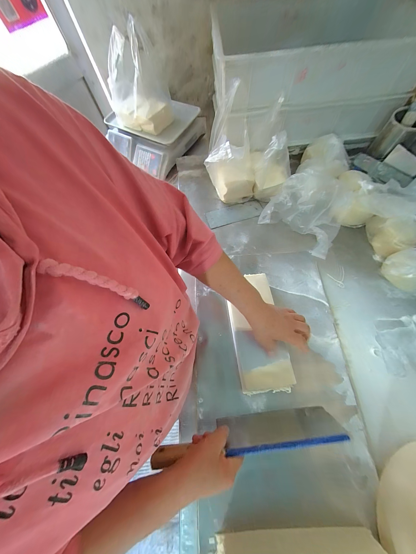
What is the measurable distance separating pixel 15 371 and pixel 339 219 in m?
0.725

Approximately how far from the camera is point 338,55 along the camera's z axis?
505 mm

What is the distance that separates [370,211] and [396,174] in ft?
0.682

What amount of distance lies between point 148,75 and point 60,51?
469mm

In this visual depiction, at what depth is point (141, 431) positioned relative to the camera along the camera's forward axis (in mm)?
216

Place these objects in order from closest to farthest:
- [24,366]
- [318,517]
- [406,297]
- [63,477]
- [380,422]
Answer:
[24,366] < [63,477] < [318,517] < [380,422] < [406,297]

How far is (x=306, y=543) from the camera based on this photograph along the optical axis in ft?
1.053

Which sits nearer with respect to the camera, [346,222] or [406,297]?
[406,297]

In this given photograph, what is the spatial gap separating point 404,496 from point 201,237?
0.553 meters

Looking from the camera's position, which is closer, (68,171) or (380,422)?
(68,171)

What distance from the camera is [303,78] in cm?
53.9

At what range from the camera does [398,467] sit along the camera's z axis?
359 mm

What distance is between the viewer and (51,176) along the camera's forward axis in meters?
0.141

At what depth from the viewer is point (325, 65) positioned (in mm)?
517

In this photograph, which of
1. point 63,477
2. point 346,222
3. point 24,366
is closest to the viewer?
point 24,366

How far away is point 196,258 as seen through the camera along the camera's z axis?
33.5 centimetres

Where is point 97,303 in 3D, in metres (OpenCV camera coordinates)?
(-0.095, 0.022, 0.166)

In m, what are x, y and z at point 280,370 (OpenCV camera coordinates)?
(0.150, 0.192, 0.398)

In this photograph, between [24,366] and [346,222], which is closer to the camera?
[24,366]

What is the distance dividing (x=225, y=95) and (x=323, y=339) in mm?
679

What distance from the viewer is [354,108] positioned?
59.9 cm

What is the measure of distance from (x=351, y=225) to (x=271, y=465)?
66.4 centimetres

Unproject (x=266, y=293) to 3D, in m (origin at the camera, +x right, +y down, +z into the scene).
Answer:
(0.145, 0.042, 0.480)
